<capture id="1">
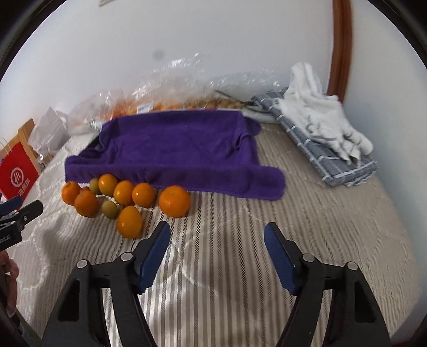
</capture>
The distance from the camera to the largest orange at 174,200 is 0.19 m.
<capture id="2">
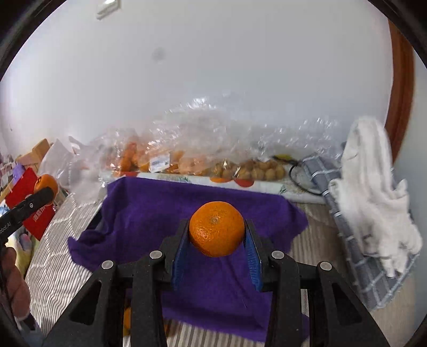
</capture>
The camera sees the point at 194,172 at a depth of 0.34 m.
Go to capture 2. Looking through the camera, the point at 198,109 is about 0.31 m away.
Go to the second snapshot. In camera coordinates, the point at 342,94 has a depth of 0.27 m.
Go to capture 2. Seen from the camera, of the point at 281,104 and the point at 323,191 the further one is the point at 281,104.
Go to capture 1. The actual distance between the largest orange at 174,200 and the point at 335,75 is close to 0.65 m.
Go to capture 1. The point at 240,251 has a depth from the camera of 0.17 m.
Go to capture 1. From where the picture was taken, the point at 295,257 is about 0.07 m away.
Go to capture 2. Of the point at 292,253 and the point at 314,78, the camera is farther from the point at 314,78.
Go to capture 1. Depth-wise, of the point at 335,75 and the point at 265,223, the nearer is the point at 265,223.
